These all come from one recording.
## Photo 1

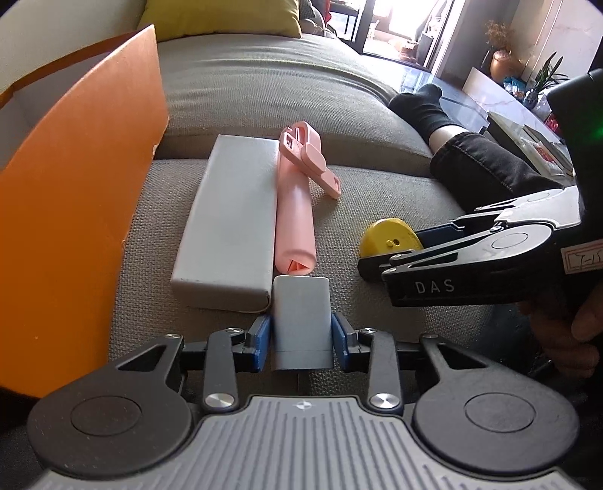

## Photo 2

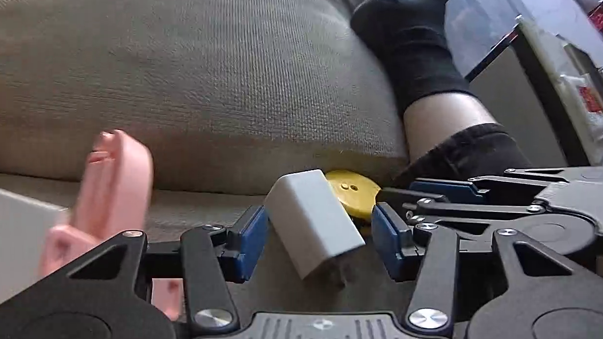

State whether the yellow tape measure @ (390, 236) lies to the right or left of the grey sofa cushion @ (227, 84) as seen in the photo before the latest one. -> right
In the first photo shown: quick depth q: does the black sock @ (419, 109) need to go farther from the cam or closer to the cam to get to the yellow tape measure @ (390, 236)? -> closer
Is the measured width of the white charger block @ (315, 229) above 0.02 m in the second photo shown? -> yes
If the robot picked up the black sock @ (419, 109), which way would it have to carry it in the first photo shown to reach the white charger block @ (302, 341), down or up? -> down
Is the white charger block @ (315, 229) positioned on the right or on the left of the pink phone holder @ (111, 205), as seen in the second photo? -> right
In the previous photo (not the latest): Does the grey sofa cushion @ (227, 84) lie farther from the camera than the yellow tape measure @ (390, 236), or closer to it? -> farther
